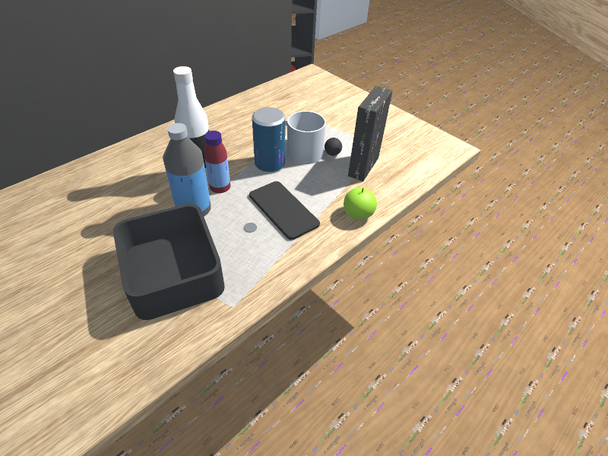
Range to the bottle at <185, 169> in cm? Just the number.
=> 70.4
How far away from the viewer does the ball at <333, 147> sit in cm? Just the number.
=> 91.5
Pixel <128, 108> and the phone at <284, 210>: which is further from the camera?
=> pixel <128, 108>
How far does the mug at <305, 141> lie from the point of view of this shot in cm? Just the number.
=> 87.6
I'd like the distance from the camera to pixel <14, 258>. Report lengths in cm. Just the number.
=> 71.2
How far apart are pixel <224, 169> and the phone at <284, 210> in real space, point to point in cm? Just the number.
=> 14.0
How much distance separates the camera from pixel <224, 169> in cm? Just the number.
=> 80.9
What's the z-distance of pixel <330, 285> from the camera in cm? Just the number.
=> 149.3
